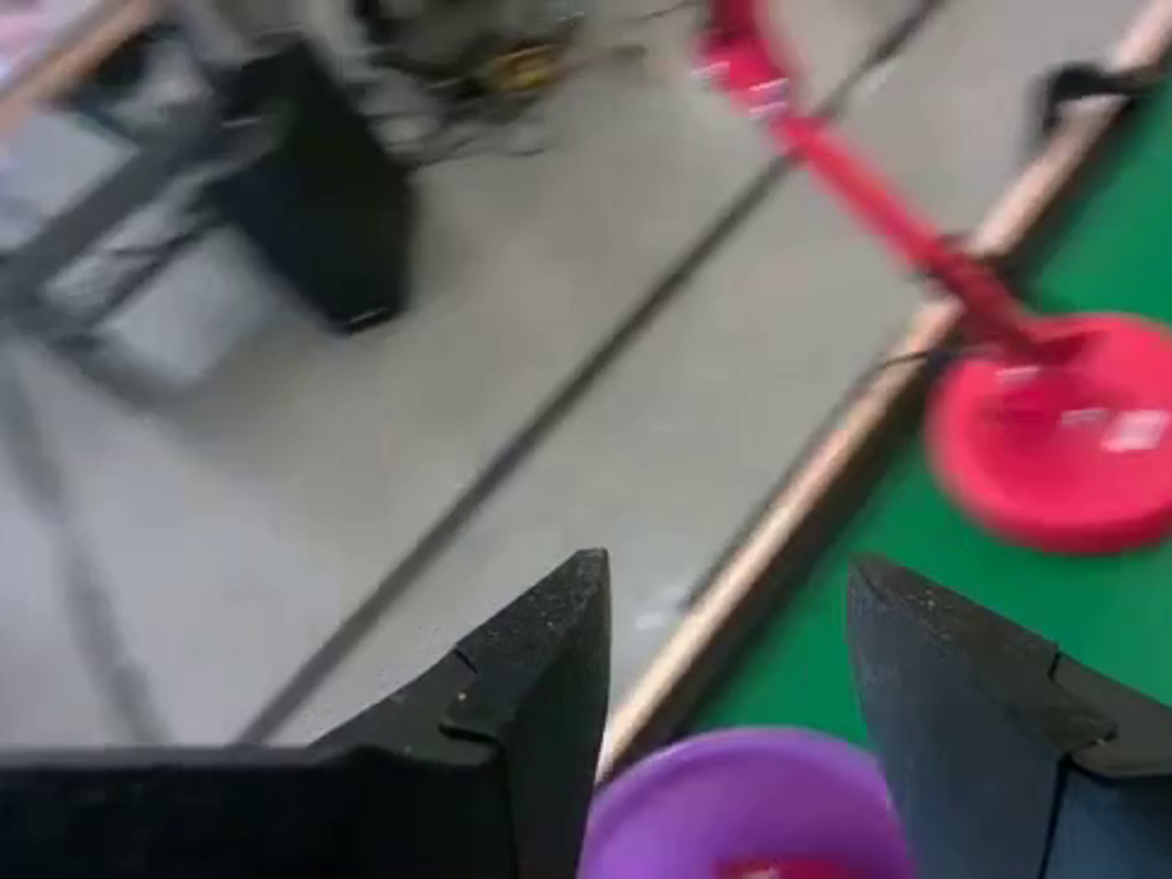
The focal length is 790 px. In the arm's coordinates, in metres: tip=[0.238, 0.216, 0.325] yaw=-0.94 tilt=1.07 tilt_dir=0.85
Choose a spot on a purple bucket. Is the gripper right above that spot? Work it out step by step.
Purple bucket: pixel (753, 794)
Spot straight below the gripper: below the picture
Gap right in the picture ≈ -0.061 m
Gap up in the picture ≈ 0.035 m
Picture right, in the arm's axes = (cos(yaw), sin(yaw)) = (cos(-0.94), sin(-0.94)) = (0.590, -0.808)
Picture up, in the arm's axes = (-sin(yaw), cos(yaw)) = (0.808, 0.590)
Move = gap right × picture right + gap up × picture up = -0.061 × (0.590, -0.808) + 0.035 × (0.808, 0.590) = (-0.008, 0.070) m
Goal = tip + move = (0.238, 0.216) + (-0.008, 0.070) = (0.230, 0.286) m
Distance to move = √((-0.008)² + 0.070²) = 0.070 m
Lined up (within 0.02 m)? 0.070 ≥ 0.02, so no
